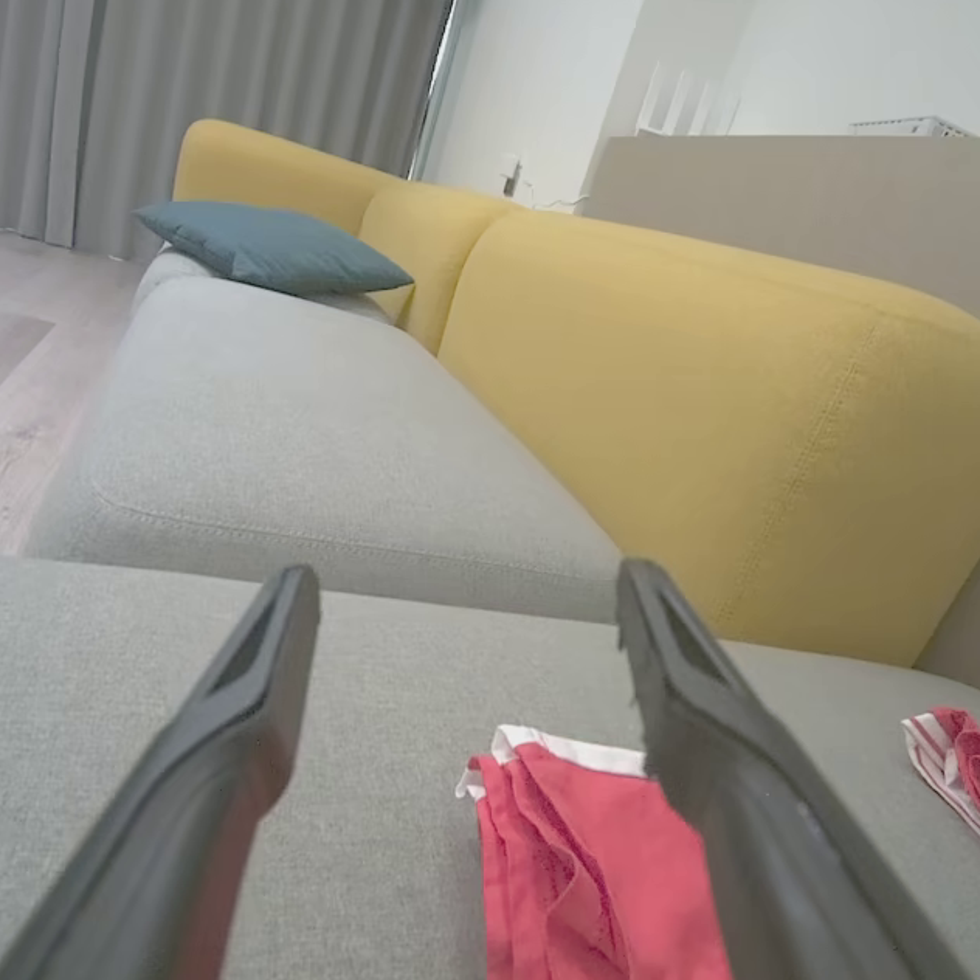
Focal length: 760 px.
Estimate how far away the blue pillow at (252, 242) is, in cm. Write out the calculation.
Actual span ≈ 65.1 cm
Opposite edges: (136, 215), (411, 281)
Span in pixels = √((411 − 136)² + (281 − 215)²) = 283 px
Depth = focal length × actual span ÷ span in pixels = 760 × 65.1 ÷ 283 = 174.8 cm
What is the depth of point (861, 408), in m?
0.68
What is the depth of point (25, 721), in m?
0.30
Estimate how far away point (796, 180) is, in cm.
119.6
